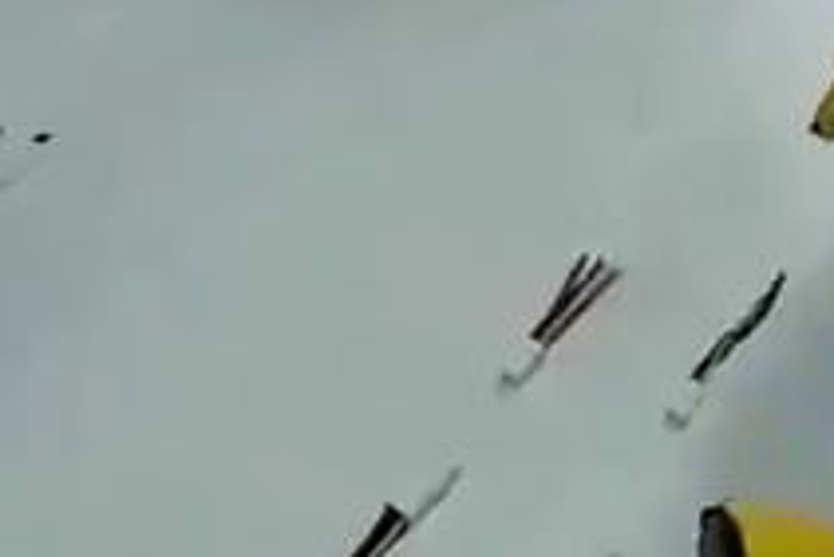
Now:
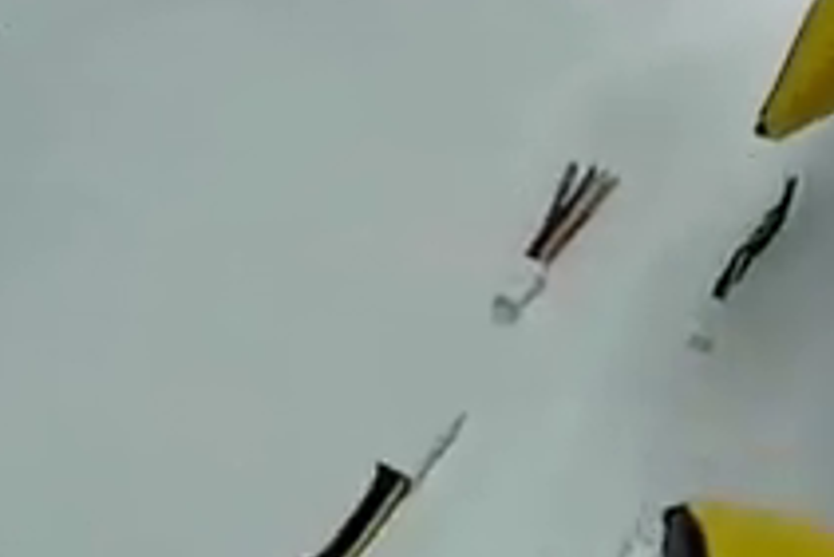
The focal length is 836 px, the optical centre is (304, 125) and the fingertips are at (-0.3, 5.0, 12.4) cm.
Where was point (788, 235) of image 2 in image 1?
[774, 323]
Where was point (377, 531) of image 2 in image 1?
out of view
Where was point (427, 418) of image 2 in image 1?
[427, 469]
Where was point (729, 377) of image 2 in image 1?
[705, 450]
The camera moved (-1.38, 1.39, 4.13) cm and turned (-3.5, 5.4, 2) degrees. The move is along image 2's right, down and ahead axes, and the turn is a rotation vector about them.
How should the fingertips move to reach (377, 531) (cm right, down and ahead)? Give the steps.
Match in image 1: out of view, so can't triangulate
Depth by eye ≈ 19.0 cm
Right of the camera ≈ 1.8 cm
Down from the camera ≈ 10.1 cm
From the fingertips = (right, down, depth) - fingertips = (1.8, 10.1, 19.0) - (-0.3, 5.0, 12.4) = (2.1, 5.1, 6.6) cm
Between the fingers? no
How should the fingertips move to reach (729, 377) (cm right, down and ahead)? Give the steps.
Match in image 1: (705, 450)
Lens distortion: significant, but it mostly cancels in the depth
Without the rotation = (705, 450) rotated by (3.5, -5.4, -2) degrees = (614, 369)
Disparity in x = 614 - 729 = -115 px
Pixels from centre = 614 - 304 = 310 px
Depth = (focal length · move right - pixels from centre · move ahead) / disparity = (836 · (-1.38) - 310 · 4.13) / (-115) = (-1153.68 - 1280.3) / (-115) = -2433.98 / (-115) = 21.2 cm
Right of the camera ≈ 12.4 cm
Down from the camera ≈ 7.3 cm
From the fingertips = (right, down, depth) - fingertips = (12.4, 7.3, 21.2) - (-0.3, 5.0, 12.4) = (12.7, 2.3, 8.8) cm
Between the fingers? no
